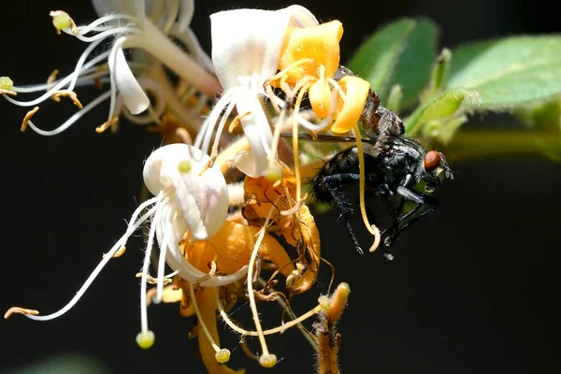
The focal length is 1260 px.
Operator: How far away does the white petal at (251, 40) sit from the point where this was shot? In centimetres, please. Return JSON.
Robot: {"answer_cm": 9}
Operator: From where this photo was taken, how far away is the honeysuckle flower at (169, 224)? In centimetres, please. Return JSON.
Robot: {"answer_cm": 10}
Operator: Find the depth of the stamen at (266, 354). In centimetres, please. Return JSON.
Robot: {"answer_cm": 9}
